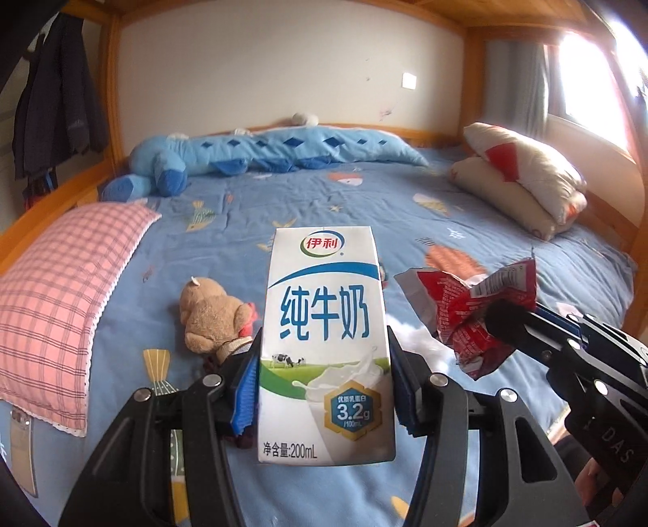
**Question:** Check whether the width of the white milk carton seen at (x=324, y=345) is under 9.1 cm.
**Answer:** Yes.

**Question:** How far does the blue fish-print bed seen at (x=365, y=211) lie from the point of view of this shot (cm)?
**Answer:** Close to 66.8 cm.

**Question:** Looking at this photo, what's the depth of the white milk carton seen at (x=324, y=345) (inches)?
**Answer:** Close to 3.7 in.

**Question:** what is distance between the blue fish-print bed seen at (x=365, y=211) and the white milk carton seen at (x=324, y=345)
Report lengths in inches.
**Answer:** 24.2 in

